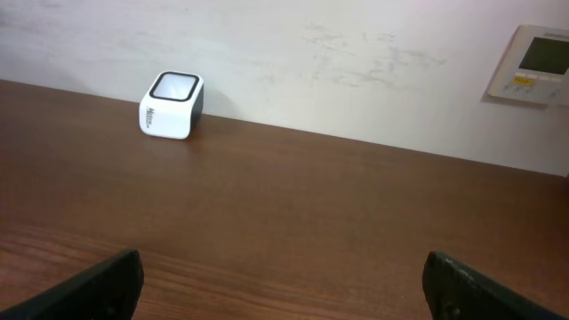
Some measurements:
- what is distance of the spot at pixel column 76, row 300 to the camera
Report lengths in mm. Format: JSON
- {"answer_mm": 66}
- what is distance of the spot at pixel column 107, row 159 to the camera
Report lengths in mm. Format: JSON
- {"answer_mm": 434}
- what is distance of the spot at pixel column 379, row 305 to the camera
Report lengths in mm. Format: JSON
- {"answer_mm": 282}
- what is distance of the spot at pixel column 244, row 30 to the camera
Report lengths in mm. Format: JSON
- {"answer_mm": 552}
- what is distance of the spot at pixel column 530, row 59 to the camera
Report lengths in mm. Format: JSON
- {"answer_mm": 520}
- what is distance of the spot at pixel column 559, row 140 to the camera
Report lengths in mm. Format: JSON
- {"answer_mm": 587}
